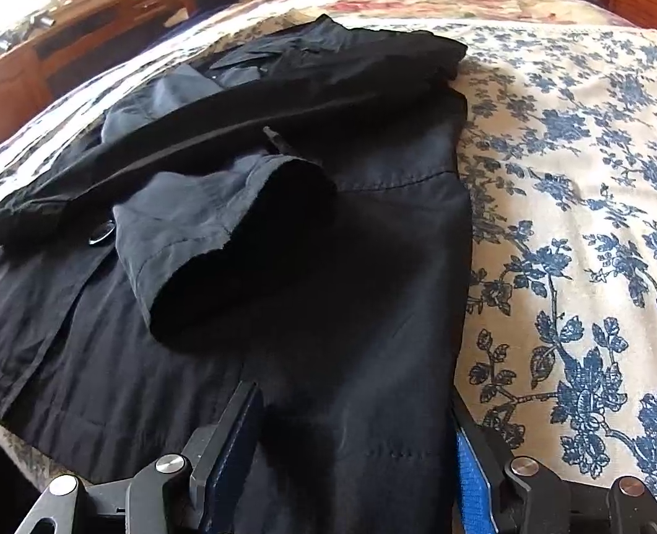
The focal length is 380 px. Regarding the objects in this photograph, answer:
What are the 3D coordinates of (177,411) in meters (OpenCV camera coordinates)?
(-0.057, 0.053, 0.128)

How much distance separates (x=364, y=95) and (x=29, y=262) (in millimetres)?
276

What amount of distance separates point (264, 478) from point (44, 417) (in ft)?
0.411

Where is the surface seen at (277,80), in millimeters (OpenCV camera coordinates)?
(-40, -145, 269)

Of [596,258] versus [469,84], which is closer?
[596,258]

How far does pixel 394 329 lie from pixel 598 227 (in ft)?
0.494

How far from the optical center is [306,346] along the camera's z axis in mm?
135

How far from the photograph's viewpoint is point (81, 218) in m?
0.232

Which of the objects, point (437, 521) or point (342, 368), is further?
point (342, 368)

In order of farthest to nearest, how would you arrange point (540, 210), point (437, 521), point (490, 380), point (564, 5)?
1. point (564, 5)
2. point (540, 210)
3. point (490, 380)
4. point (437, 521)

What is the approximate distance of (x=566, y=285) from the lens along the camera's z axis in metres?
0.150

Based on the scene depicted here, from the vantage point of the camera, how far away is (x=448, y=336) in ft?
0.404

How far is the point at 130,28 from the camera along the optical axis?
1328 millimetres

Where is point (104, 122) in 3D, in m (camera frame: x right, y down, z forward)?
(-0.299, -0.197, 0.420)

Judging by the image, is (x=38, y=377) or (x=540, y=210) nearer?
(x=38, y=377)

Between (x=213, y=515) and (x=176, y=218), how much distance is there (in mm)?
143

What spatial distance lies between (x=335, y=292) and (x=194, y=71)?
1.551 ft

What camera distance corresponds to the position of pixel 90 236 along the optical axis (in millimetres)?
219

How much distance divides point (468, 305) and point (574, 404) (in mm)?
60

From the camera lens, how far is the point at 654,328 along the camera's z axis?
12.1 cm

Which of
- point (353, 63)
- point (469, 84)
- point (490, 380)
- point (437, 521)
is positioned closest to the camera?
point (437, 521)

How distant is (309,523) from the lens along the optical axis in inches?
3.73

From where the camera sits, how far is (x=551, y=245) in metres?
0.174
